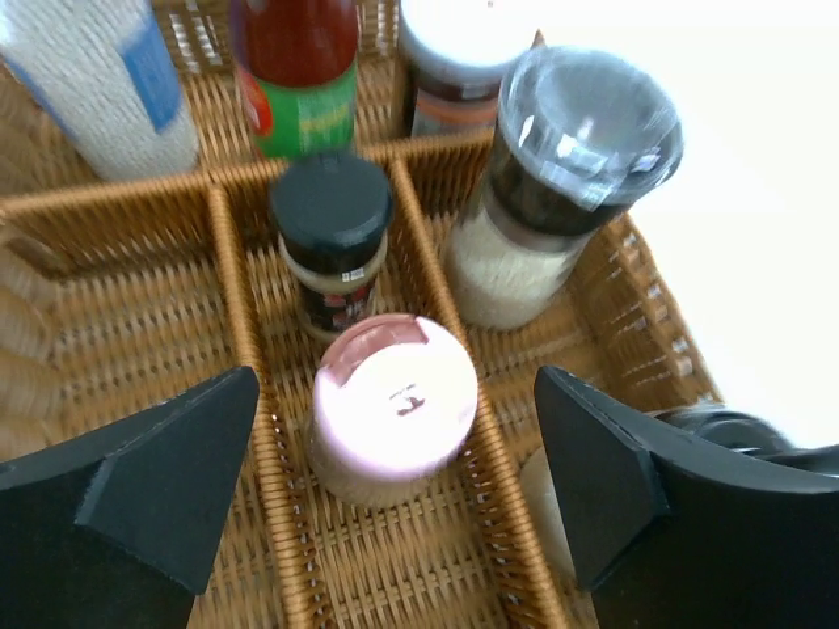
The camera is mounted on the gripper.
- Depth of the woven basket near <133, 329> from the viewer? Round it. Say it as you would aloud.
- twenty-five centimetres
- What forward advance puts the fingertips level with the green-red sauce bottle near <299, 79>? Round it. Say it as you would aloud.
- twelve centimetres
- Could you tell me how far to the left or right the green-red sauce bottle near <299, 79> is from the fingers? Round it. Say it as you would aloud.
- left: four centimetres
- Exercise: find the lateral displacement from the fingertips to the black-capped jar near <331, 236>. Round it. Say it as you would aloud.
- left: two centimetres
- How close are the fingertips to the pink-capped bottle near <395, 410>, distance-wise? Round it. Say it as you would aloud.
- one centimetre
- Do we move right or left to line up with the woven basket near <133, 329>?
- left
